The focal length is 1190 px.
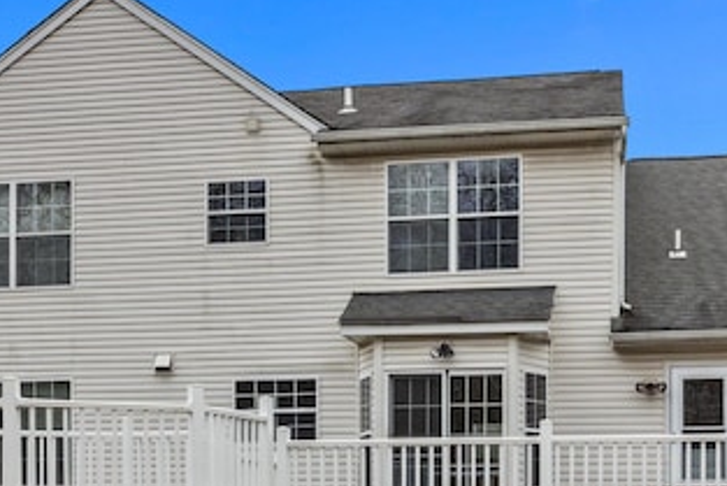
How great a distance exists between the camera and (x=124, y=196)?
625 inches

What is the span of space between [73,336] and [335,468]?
6.20m

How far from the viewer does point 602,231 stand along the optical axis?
14478 mm

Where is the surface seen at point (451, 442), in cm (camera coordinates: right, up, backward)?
(79, -178, -1046)

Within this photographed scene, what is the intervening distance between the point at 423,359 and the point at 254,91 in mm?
4304

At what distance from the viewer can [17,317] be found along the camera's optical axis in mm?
15977

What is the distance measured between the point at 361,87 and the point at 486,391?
582cm

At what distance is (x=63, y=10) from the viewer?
16.2 metres

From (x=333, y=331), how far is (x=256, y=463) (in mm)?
4331

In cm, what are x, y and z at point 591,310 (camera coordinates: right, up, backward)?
(280, -83, -1446)

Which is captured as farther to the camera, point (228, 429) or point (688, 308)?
point (688, 308)

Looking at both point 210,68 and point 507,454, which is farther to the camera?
point 210,68

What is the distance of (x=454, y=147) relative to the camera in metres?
14.9

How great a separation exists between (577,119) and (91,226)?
647cm

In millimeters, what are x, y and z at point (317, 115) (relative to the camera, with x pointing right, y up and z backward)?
(-611, 1698, -16088)

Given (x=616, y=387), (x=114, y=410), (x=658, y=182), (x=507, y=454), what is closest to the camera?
(x=114, y=410)

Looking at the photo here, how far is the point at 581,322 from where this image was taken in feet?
47.5

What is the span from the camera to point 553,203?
14672mm

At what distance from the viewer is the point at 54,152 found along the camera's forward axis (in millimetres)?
16101

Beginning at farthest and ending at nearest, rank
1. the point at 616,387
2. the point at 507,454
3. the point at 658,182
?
the point at 658,182
the point at 616,387
the point at 507,454

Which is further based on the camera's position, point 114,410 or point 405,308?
point 405,308

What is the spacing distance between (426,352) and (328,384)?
1.68 metres

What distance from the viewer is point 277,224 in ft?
50.6
